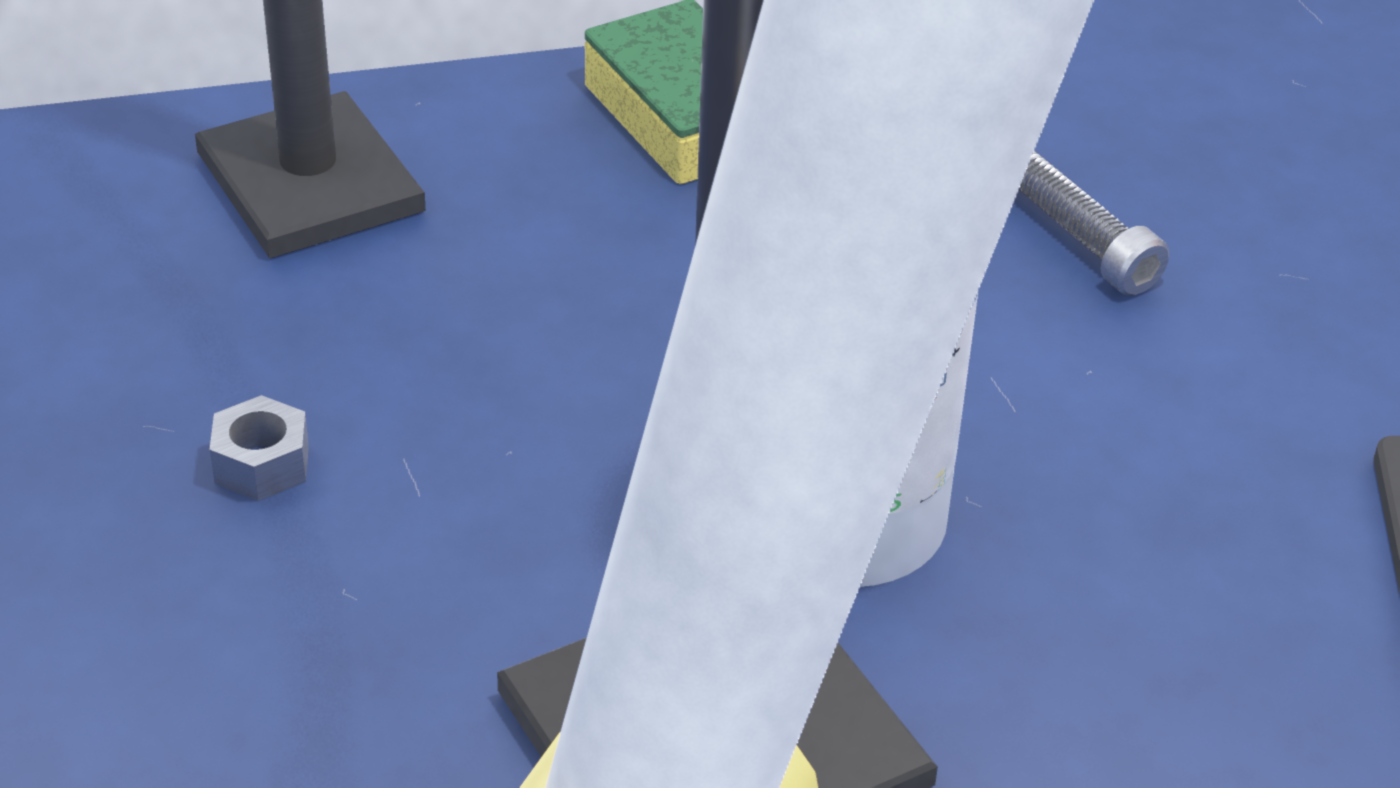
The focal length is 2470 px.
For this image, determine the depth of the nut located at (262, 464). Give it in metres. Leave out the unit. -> 1.030
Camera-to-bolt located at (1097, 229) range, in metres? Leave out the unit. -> 1.162
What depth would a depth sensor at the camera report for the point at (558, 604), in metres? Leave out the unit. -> 1.002
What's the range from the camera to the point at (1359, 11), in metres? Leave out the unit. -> 1.350
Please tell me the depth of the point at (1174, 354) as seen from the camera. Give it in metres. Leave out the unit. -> 1.130
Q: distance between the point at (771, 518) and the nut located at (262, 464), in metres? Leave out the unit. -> 0.523
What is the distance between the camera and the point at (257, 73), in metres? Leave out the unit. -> 1.646
